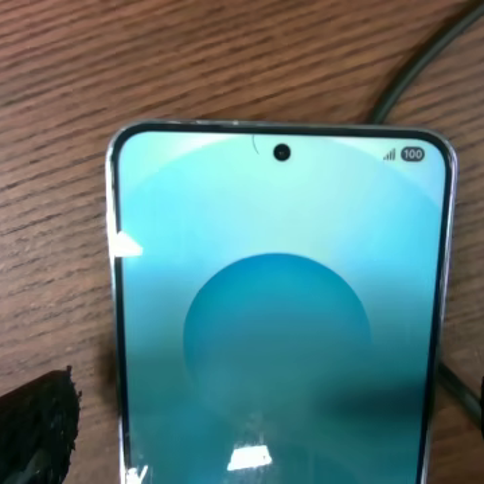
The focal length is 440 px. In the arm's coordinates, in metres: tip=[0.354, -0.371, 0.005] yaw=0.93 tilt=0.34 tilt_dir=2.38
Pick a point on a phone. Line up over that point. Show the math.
Phone: pixel (281, 335)
Where the gripper would land: (283, 394)
Error right in the picture ≈ 0.000 m
Error up in the picture ≈ 0.014 m
Picture right, in the arm's axes = (cos(yaw), sin(yaw)) = (cos(0.93), sin(0.93)) = (0.598, 0.802)
Picture up, in the arm's axes = (-sin(yaw), cos(yaw)) = (-0.802, 0.598)
Move = error right × picture right + error up × picture up = 0.000 × (0.598, 0.802) + 0.014 × (-0.802, 0.598) = (-0.011, 0.008) m
Target = tip + move = (0.354, -0.371) + (-0.011, 0.008) = (0.343, -0.363) m
Length of the move = √((-0.011)² + 0.008²) = 0.014 m
Lined up before moving (within 0.02 m)? 0.014 < 0.02, so yes
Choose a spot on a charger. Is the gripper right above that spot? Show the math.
Charger: pixel (406, 78)
Where the gripper would land: (283, 394)
Error right in the picture ≈ 0.027 m
Error up in the picture ≈ 0.070 m
Picture right, in the arm's axes = (cos(yaw), sin(yaw)) = (cos(0.93), sin(0.93)) = (0.598, 0.802)
Picture up, in the arm's axes = (-sin(yaw), cos(yaw)) = (-0.802, 0.598)
Move = error right × picture right + error up × picture up = 0.027 × (0.598, 0.802) + 0.070 × (-0.802, 0.598) = (-0.040, 0.064) m
Target = tip + move = (0.354, -0.371) + (-0.040, 0.064) = (0.314, -0.307) m
Length of the move = √((-0.040)² + 0.064²) = 0.075 m
Lined up (within 0.02 m)? 0.075 ≥ 0.02, so no
